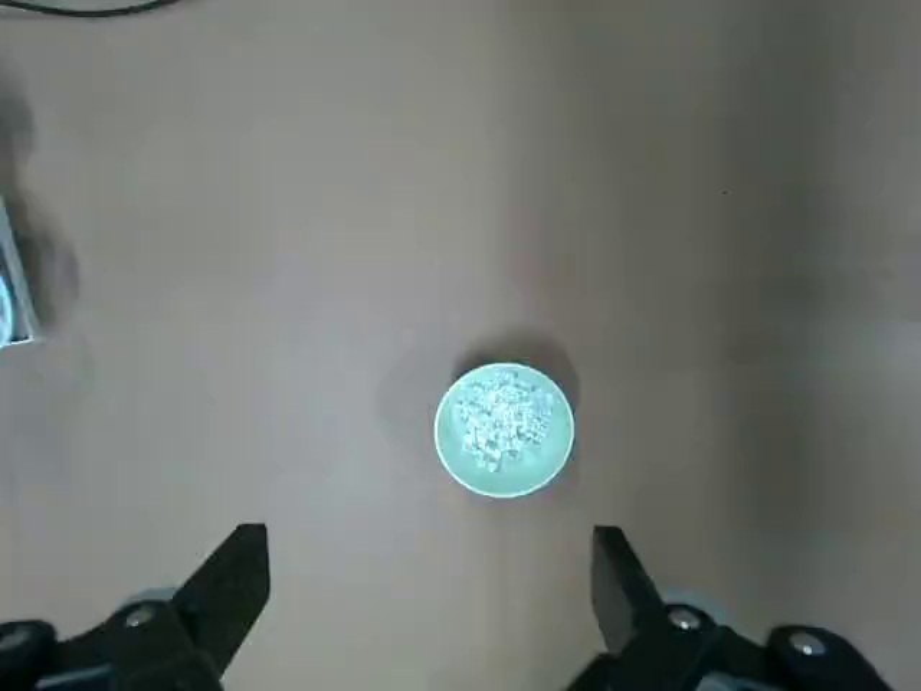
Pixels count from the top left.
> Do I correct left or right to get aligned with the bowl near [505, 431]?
right
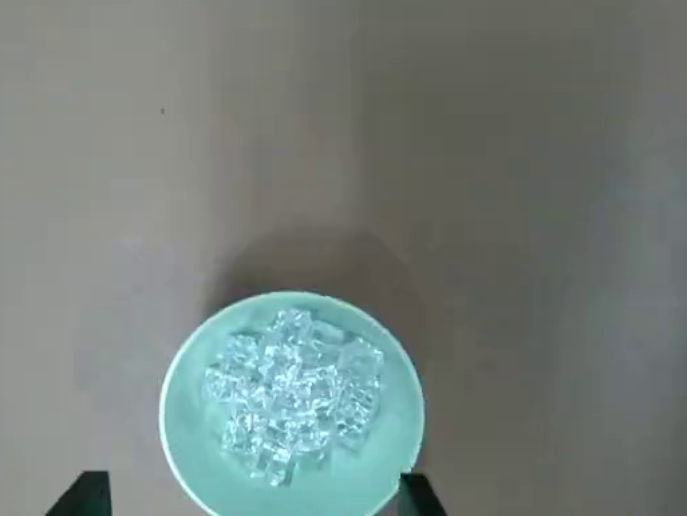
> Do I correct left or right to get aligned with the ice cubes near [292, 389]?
right
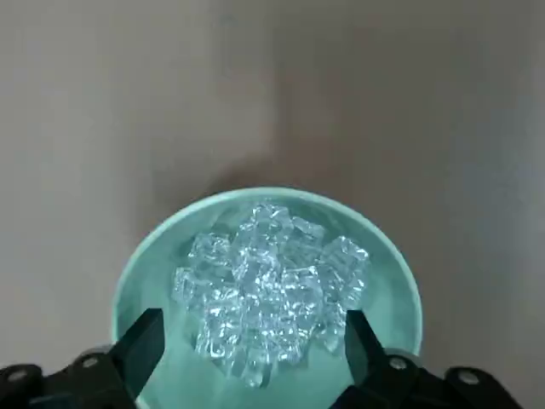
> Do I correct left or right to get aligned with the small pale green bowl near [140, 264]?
left
